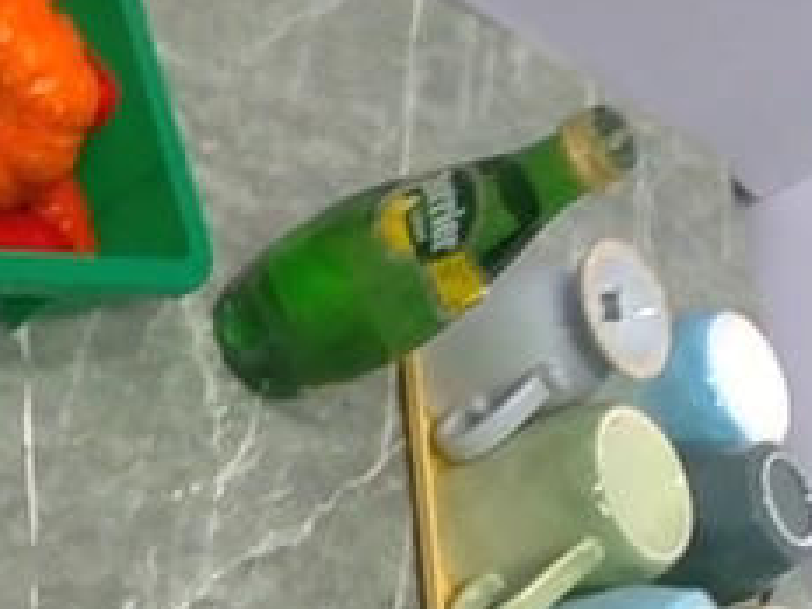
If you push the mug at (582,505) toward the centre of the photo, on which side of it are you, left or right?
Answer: right
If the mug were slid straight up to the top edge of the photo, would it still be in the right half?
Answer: yes
